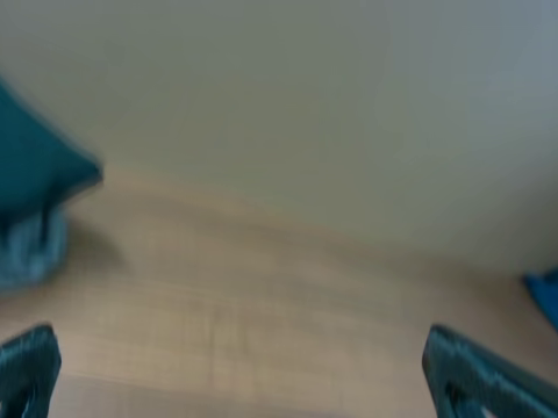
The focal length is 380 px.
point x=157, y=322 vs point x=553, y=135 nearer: Point x=157, y=322.
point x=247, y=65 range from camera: 53.2 cm.
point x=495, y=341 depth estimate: 58.0 cm.
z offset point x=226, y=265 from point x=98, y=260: 8.7 cm.
